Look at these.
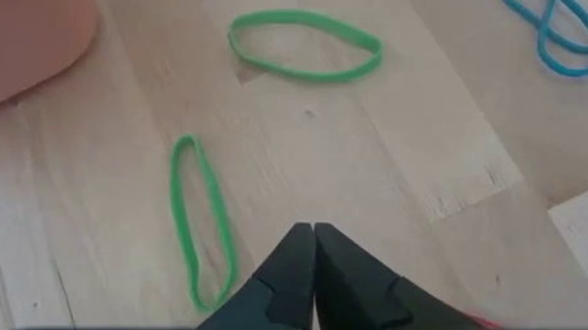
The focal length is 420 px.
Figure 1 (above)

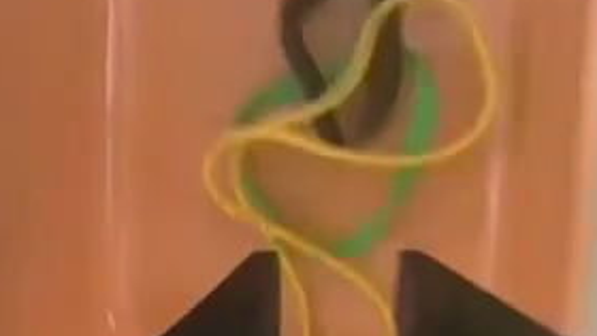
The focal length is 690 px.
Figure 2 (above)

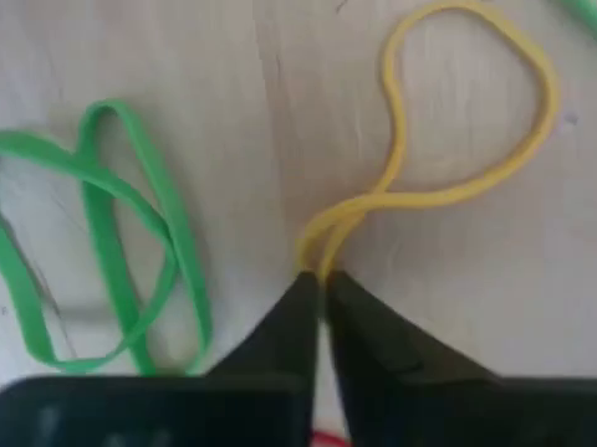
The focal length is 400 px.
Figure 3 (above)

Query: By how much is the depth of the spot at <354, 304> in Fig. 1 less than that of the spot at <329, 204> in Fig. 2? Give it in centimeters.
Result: 12.0
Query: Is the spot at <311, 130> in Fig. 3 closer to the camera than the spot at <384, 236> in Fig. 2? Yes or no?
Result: yes
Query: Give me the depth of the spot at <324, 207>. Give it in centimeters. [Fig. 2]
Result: 19.5
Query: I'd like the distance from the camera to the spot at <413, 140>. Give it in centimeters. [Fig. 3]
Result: 8.3
